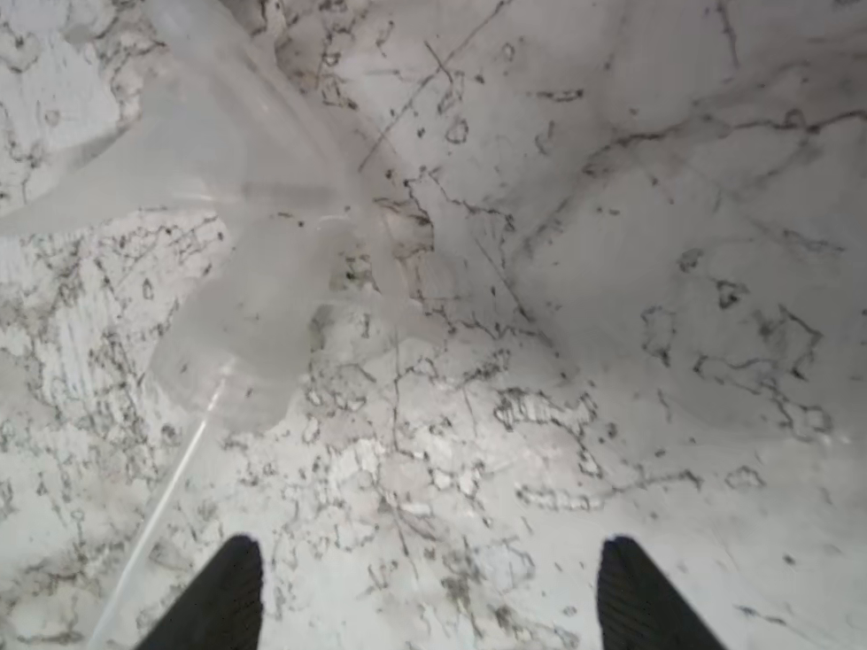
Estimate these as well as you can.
Can you confirm the translucent nozzle at [239, 200] lies to the right of the end effector? No
In the approach direction, what's the distance between the fingertips and the translucent nozzle at [239, 200]? Approximately 0.073 m
